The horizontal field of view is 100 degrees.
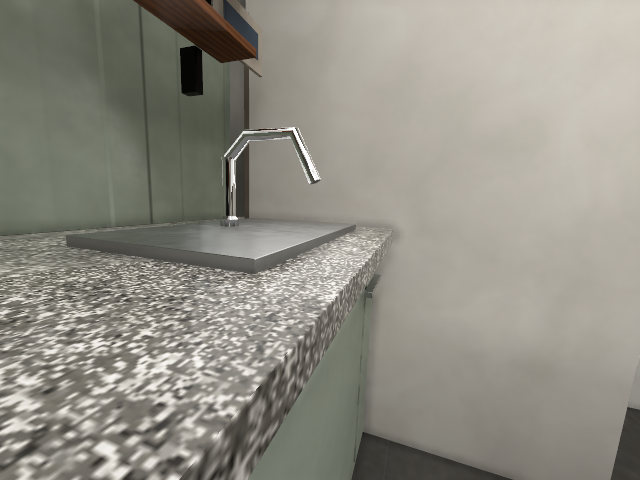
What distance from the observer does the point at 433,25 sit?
95.0cm

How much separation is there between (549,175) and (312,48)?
99.7 centimetres

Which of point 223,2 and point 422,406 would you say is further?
point 422,406

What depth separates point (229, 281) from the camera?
0.34m

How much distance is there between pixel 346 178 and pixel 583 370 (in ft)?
3.56

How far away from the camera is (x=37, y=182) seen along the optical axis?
64.7 cm

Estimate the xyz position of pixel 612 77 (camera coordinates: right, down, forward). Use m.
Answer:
(0.882, -0.490, 0.813)

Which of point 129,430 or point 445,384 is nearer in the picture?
point 129,430

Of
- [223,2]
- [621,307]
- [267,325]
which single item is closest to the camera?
[267,325]

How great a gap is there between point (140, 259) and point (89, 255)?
96 millimetres

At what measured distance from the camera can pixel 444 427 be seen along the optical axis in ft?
3.67

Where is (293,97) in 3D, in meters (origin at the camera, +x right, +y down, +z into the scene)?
(-0.113, -0.610, 1.155)

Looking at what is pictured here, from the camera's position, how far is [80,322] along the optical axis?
0.729 ft

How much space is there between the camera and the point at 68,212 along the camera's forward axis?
0.71m

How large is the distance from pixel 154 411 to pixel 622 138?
1282 millimetres

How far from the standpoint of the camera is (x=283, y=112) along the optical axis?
1.18 meters

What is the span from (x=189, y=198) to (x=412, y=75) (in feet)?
3.19

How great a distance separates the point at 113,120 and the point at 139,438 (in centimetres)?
96.2

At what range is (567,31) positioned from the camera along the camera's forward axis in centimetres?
83.4

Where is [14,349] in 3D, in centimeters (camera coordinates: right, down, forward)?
(-20.6, 7.4, 18.2)

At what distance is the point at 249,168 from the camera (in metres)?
1.27

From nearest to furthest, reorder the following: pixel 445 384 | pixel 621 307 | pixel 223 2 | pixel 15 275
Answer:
1. pixel 15 275
2. pixel 223 2
3. pixel 621 307
4. pixel 445 384

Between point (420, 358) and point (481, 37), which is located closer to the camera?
point (481, 37)
